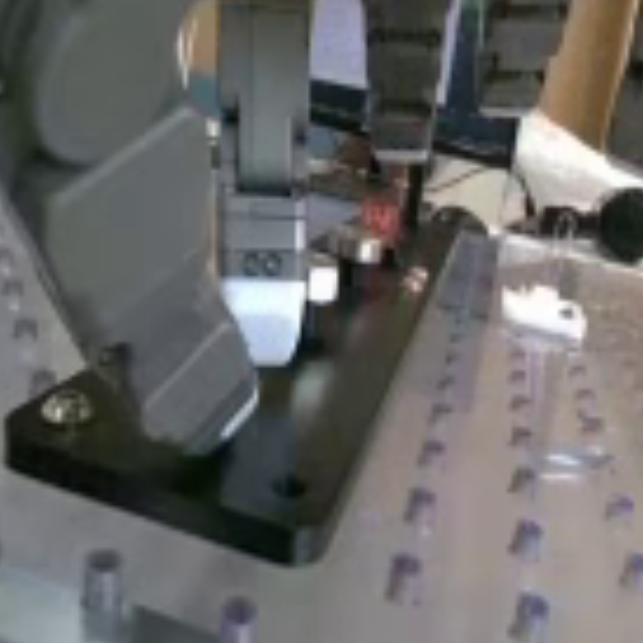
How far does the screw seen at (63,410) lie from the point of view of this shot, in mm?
Around 142 millimeters
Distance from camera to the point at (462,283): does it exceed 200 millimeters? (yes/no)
Yes
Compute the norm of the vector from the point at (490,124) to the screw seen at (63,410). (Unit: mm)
Around 1054 millimeters
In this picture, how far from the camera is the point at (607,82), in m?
Around 2.615 meters
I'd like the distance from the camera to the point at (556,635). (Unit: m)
Around 0.116 meters
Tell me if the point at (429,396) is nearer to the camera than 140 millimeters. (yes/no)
No
